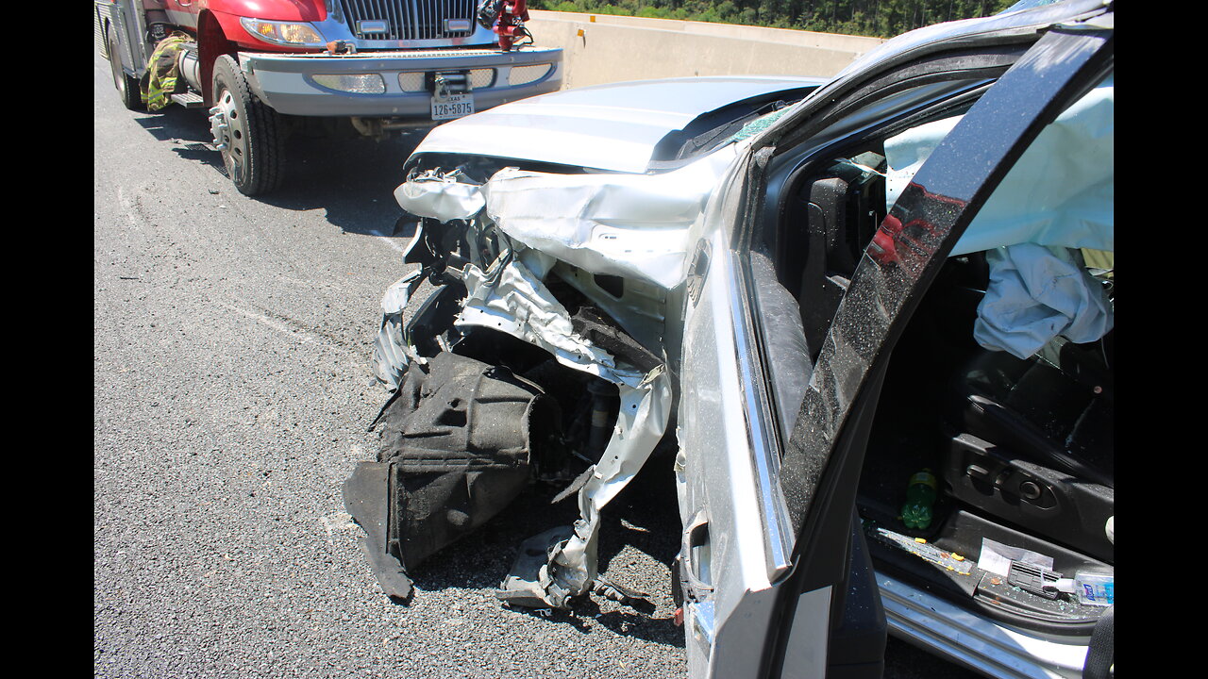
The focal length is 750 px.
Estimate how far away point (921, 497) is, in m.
2.06
